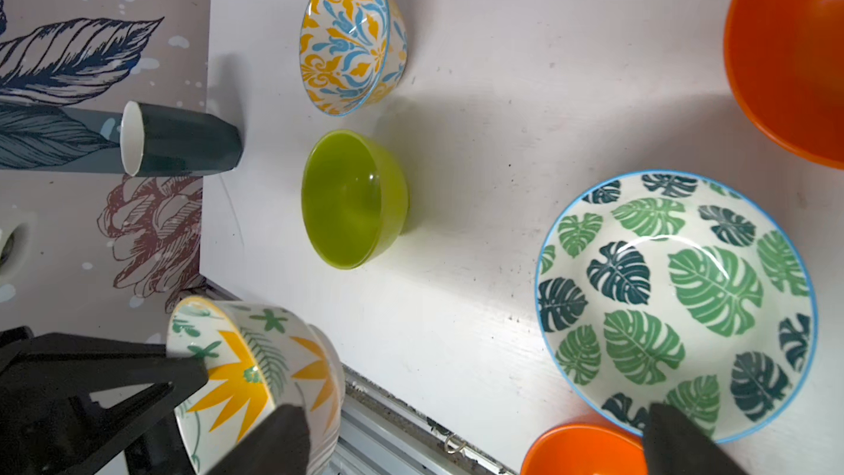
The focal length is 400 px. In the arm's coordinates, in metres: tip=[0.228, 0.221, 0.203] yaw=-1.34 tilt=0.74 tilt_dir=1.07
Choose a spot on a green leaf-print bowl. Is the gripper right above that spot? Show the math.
Green leaf-print bowl: pixel (675, 304)
Going straight down, the gripper lands at: (637, 294)
Gap right in the picture ≈ 0.020 m
Gap up in the picture ≈ -0.003 m
Picture right, in the arm's axes = (cos(yaw), sin(yaw)) = (cos(-1.34), sin(-1.34)) = (0.229, -0.973)
Picture up, in the arm's axes = (-sin(yaw), cos(yaw)) = (0.973, 0.229)
Move = gap right × picture right + gap up × picture up = 0.020 × (0.229, -0.973) + (-0.003) × (0.973, 0.229) = (0.002, -0.020) m
Target = tip + move = (0.228, 0.221) + (0.002, -0.020) = (0.230, 0.201) m
Distance to move = √(0.002² + (-0.020)²) = 0.02010 m
Lined up (within 0.02 m)? 0.02010 ≥ 0.02, so no
